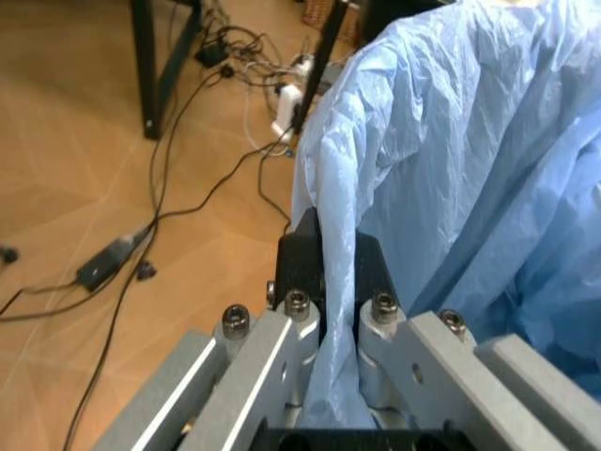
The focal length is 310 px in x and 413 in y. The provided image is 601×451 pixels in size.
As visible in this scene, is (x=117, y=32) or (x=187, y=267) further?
(x=117, y=32)

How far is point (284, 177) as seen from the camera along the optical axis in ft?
3.99

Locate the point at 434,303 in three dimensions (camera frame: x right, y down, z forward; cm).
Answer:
(7.5, 3.1, 16.8)

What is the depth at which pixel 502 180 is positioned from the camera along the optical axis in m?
0.15

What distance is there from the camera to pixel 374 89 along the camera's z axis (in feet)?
0.38

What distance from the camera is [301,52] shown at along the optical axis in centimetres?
179.3

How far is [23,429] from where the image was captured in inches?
25.08

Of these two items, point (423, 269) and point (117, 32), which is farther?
point (117, 32)

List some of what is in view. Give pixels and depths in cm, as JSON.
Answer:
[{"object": "puffy light-blue bag", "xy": [450, 142], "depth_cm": 13.4}]

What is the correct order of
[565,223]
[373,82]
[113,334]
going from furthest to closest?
[113,334] → [565,223] → [373,82]

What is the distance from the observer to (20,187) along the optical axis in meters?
0.91

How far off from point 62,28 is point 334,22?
125.2 cm

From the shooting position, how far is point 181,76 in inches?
54.19

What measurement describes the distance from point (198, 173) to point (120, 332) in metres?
0.49

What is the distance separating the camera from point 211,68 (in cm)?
146.6

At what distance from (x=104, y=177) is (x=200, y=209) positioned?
12.62 inches

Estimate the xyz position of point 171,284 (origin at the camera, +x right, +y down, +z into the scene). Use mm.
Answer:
(-372, 121, 876)

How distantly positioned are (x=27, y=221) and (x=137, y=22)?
1.752ft
